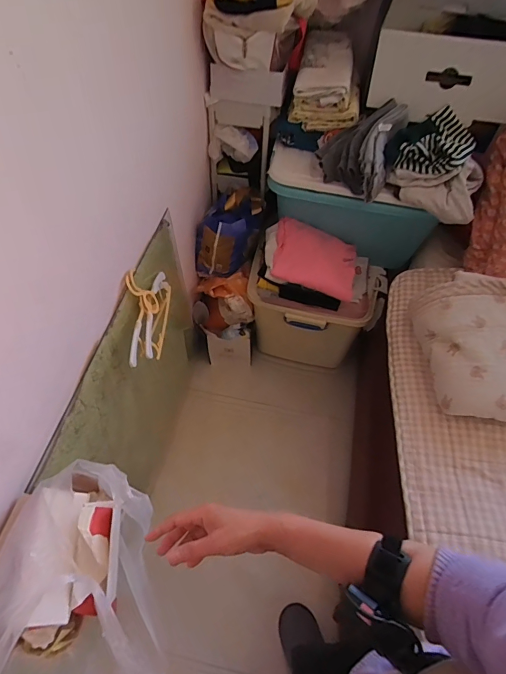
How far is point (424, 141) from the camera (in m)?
0.973
